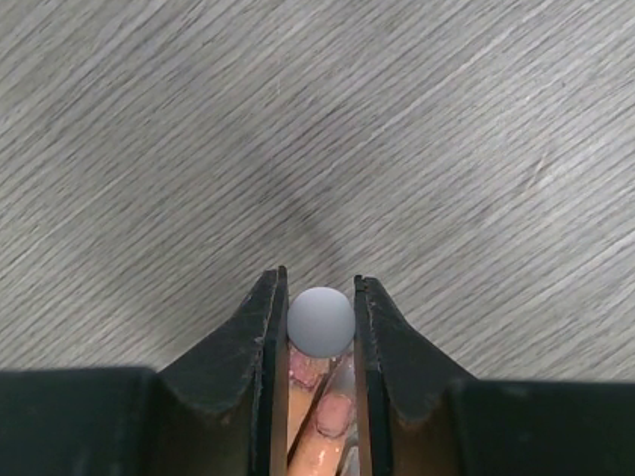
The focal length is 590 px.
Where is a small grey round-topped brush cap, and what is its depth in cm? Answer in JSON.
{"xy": [321, 321], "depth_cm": 12.7}
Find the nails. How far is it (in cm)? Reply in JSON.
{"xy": [334, 416], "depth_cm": 17.1}
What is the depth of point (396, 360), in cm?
9.0
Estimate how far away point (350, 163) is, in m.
0.168
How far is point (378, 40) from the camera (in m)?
0.162
